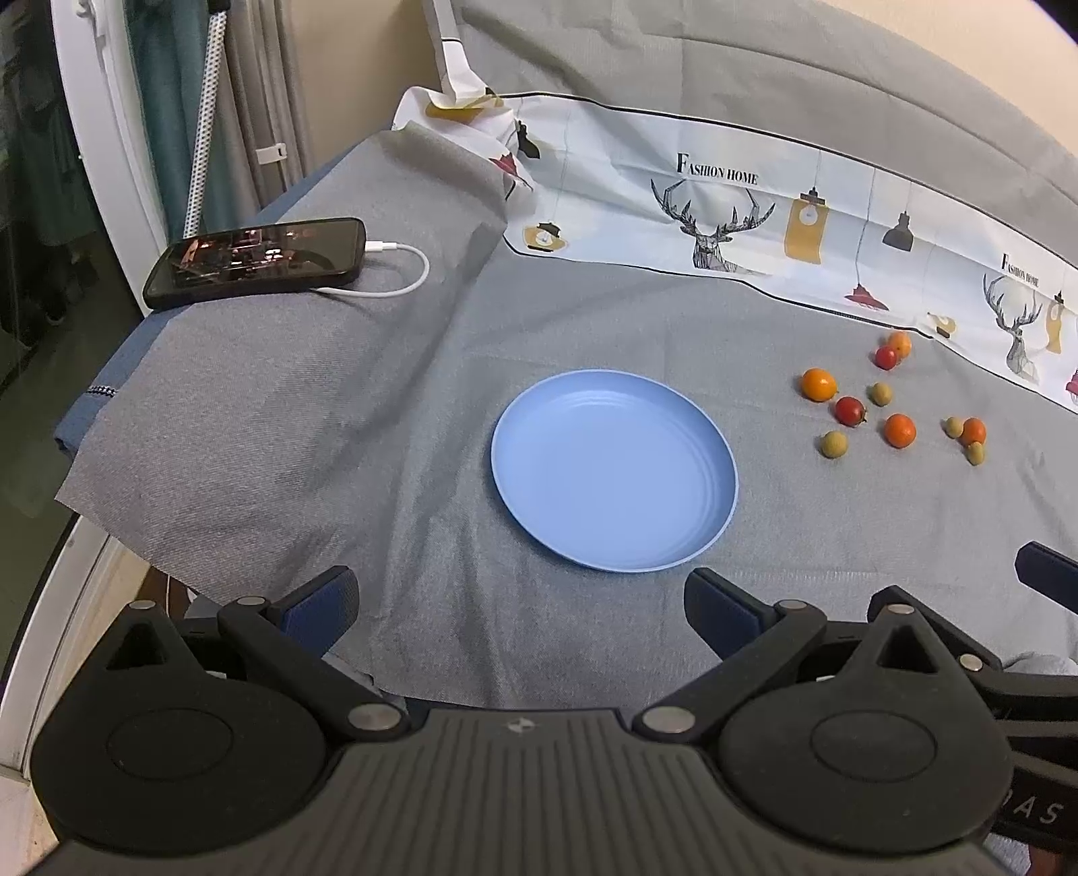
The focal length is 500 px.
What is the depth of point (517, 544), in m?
0.344
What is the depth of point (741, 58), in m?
0.462
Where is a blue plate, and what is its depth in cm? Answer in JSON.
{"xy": [612, 466], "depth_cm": 39.1}
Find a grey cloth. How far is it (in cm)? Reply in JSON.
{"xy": [282, 439], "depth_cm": 24.4}
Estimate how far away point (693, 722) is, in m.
0.059
